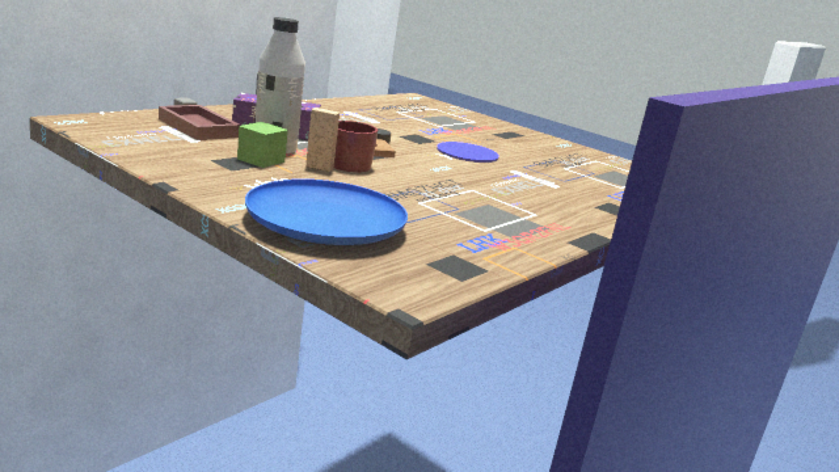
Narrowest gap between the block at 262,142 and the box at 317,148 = 27 mm
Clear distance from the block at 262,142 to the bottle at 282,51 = 14 mm
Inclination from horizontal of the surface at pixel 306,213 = 0 degrees
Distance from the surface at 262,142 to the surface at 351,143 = 105 mm
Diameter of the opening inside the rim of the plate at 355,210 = 154 mm
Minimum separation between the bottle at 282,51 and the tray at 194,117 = 26 mm
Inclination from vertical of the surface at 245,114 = 0 degrees
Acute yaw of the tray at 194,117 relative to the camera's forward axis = 47 degrees
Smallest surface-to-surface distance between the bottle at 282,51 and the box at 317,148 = 47 mm
